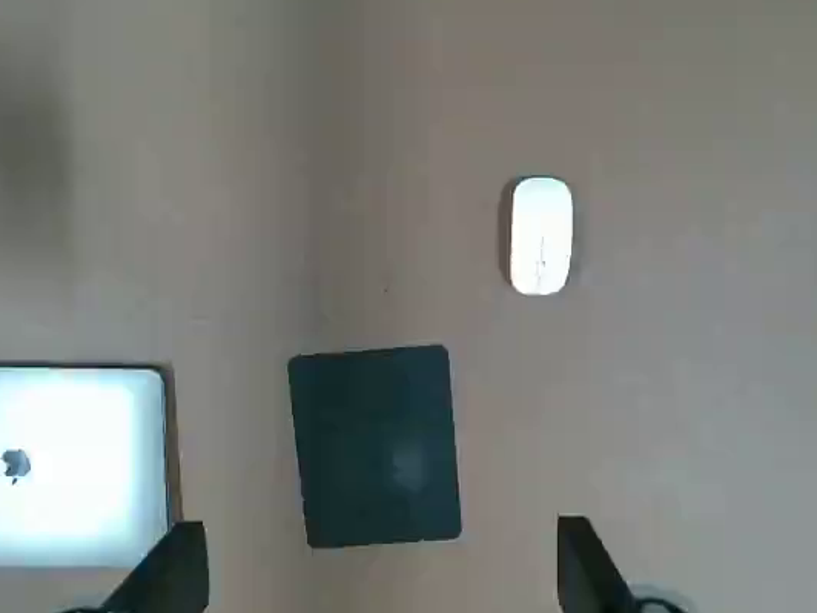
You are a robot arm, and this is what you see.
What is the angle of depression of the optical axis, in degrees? 84 degrees
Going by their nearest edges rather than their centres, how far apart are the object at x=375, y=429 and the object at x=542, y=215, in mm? 94 mm
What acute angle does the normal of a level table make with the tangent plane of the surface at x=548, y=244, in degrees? 89 degrees
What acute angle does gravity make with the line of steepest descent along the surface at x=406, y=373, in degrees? 90 degrees
